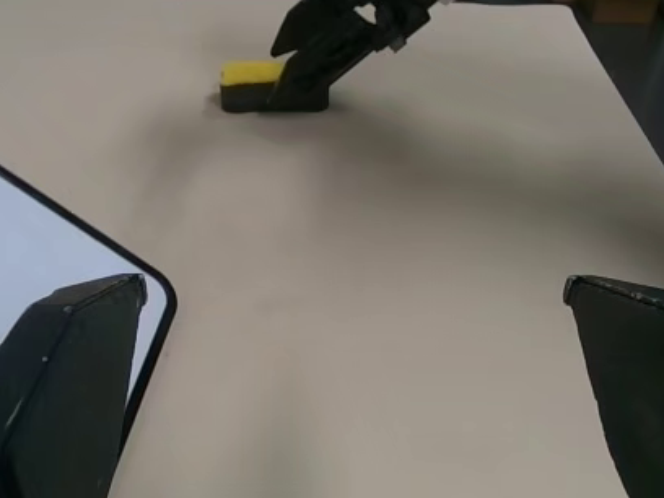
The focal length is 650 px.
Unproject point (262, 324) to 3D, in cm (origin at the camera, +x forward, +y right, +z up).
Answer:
(30.5, -3.3, -3.6)

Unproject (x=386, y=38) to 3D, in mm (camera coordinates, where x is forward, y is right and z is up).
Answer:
(403, 34, 133)

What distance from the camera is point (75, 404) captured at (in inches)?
2.83

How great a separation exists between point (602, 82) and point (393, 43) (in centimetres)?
20.0

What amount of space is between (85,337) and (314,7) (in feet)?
1.199

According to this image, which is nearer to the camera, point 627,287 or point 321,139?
point 627,287

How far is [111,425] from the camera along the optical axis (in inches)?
3.36

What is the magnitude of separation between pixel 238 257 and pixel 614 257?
19.9cm

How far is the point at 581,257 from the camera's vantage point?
1.130 feet

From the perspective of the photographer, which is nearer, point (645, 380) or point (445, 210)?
point (645, 380)

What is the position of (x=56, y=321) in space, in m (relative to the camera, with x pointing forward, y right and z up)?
(0.073, -0.032, -0.008)

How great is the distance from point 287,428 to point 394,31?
0.258 meters

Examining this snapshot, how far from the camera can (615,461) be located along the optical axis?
9.1 cm

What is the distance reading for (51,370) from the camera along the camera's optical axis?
6.6 centimetres

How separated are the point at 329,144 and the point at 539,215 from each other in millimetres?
142

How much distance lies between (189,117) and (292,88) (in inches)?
3.08

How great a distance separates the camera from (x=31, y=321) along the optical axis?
7.3cm

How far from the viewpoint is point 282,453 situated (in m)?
0.250

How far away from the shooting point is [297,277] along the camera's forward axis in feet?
1.084

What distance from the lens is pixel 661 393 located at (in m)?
0.079
